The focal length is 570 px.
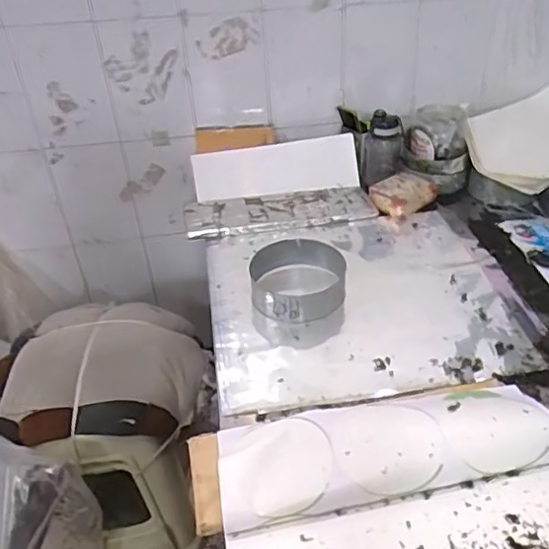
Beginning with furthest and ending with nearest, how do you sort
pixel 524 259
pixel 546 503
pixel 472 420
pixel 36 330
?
1. pixel 36 330
2. pixel 524 259
3. pixel 472 420
4. pixel 546 503

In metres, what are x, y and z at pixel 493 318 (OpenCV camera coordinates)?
(0.427, 0.086, 1.100)

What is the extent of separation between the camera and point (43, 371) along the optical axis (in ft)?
4.063

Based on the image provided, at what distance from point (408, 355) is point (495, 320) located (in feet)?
0.670

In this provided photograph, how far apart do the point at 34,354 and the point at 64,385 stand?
113 millimetres

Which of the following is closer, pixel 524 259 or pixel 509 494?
pixel 509 494

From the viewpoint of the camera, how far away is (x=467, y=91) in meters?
1.578

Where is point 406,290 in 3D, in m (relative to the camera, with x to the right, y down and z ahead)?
(0.272, 0.034, 1.171)

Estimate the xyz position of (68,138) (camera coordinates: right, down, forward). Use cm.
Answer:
(-54.2, -35.8, 153.5)

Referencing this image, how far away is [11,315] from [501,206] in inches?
54.97

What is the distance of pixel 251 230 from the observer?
136.3cm

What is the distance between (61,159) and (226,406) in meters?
0.944

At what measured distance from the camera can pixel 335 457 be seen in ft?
2.620

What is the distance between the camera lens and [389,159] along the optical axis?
5.024 ft

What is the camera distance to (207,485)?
0.807 m

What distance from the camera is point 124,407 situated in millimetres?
1153

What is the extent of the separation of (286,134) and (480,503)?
1.107 m

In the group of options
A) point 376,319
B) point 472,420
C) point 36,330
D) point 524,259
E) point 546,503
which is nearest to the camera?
point 546,503

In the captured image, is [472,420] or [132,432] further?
[132,432]

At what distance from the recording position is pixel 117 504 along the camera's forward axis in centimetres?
151.2

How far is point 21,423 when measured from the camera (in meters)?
1.174

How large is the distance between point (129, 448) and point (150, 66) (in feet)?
3.024

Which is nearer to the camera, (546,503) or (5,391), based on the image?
(546,503)
